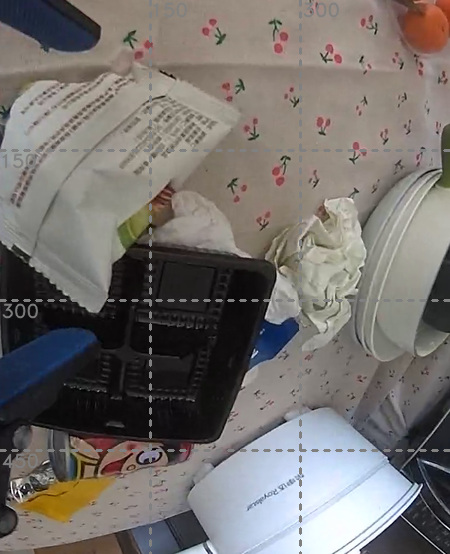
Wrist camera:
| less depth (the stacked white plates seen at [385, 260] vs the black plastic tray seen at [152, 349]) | the black plastic tray |
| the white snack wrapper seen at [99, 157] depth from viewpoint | 115 millimeters |
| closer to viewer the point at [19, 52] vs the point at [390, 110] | the point at [19, 52] |
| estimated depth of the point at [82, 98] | 115 millimeters |
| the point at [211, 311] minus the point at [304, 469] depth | -151 millimeters |
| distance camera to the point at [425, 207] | 227 millimeters |
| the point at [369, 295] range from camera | 242 millimeters |
